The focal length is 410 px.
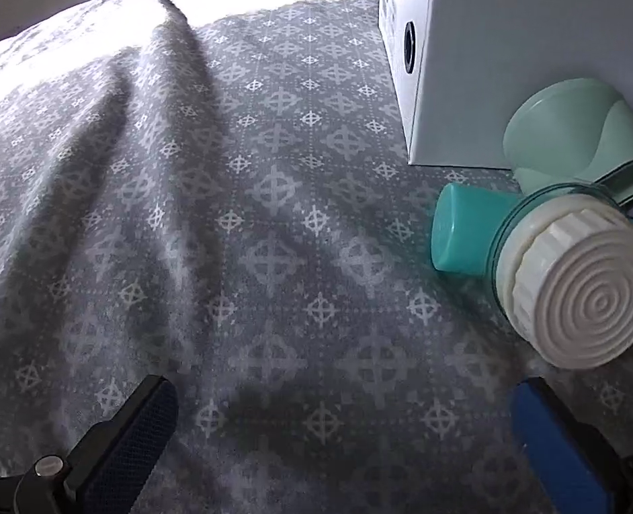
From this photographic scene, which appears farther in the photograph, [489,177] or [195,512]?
[489,177]

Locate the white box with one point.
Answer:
(534, 37)

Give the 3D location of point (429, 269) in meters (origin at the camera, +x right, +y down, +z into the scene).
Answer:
(0.066, 0.007, 0.237)

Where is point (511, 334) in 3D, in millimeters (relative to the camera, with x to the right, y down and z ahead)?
(109, 44, 212)

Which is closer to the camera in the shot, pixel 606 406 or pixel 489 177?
pixel 606 406

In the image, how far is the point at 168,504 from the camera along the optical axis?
0.16 meters

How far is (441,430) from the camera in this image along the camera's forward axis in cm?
18.3

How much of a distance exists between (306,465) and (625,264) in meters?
0.17

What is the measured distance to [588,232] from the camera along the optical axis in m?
0.14

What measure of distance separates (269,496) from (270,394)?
5.3 centimetres

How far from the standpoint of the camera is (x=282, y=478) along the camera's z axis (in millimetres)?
171

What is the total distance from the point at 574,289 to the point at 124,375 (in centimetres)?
23.0

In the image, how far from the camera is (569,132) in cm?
20.6

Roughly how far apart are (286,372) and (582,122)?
224mm

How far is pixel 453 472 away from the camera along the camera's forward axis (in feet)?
0.56

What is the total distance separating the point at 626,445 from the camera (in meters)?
0.16

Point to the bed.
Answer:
(225, 191)

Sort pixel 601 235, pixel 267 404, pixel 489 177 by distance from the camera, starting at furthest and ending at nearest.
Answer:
1. pixel 489 177
2. pixel 267 404
3. pixel 601 235

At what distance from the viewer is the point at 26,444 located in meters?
0.16
